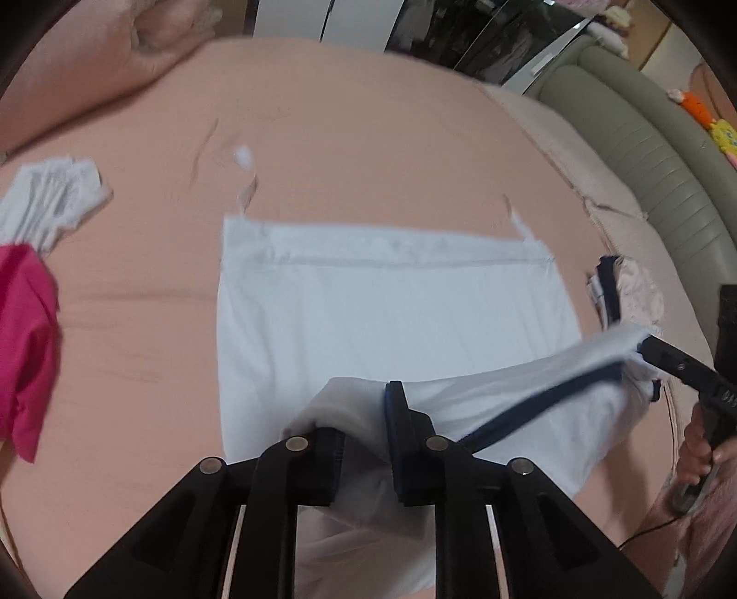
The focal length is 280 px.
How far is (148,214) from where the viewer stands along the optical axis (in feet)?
0.611

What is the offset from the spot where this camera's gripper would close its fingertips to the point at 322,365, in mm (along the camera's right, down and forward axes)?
(-28, -1, 48)

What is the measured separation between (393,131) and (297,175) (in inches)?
7.23

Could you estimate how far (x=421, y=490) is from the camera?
0.062 m

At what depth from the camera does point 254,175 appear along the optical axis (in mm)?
233

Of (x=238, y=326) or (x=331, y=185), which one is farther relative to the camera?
(x=331, y=185)

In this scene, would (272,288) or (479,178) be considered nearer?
(272,288)

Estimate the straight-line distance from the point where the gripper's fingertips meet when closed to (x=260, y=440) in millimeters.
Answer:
76

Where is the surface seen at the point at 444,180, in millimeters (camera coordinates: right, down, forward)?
(96, -163, 310)

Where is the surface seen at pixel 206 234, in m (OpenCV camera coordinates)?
(-0.128, -0.063, 0.194)

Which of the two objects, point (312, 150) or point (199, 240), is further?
point (312, 150)

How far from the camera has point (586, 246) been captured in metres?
0.380

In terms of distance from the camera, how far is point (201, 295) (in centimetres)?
17.4

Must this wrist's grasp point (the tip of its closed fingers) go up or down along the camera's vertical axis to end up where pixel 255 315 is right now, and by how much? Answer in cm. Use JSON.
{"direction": "up", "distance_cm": 3.3}

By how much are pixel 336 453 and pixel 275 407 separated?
0.316ft

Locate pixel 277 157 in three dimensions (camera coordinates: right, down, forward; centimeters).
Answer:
(-9.3, -16.3, 25.3)

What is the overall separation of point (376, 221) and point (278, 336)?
136 millimetres

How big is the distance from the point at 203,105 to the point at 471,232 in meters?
0.409

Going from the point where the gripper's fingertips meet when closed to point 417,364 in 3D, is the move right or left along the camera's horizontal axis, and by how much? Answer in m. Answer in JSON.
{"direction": "right", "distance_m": 0.037}

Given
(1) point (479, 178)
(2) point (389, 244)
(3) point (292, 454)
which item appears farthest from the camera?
(1) point (479, 178)

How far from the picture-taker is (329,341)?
0.188 meters

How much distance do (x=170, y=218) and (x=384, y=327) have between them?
204 mm

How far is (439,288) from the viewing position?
233 mm

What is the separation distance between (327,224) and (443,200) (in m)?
0.143

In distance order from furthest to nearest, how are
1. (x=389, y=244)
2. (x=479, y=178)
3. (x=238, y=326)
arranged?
(x=479, y=178)
(x=389, y=244)
(x=238, y=326)

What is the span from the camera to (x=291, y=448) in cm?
7.4

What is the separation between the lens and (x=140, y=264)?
0.167 metres
